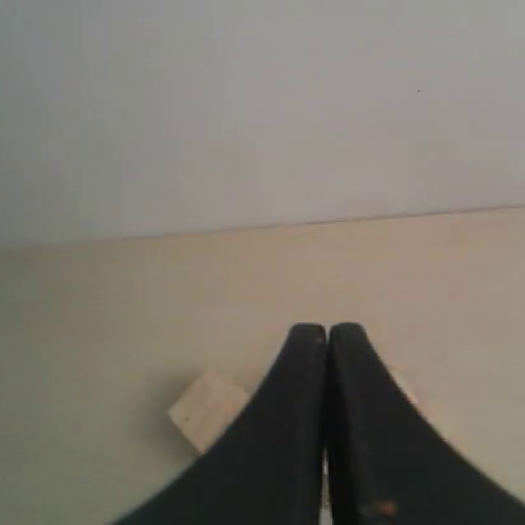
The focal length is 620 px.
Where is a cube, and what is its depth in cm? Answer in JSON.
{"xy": [207, 410], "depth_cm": 60.3}
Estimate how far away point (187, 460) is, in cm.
60.3
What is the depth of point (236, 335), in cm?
68.1
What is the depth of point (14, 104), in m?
0.70
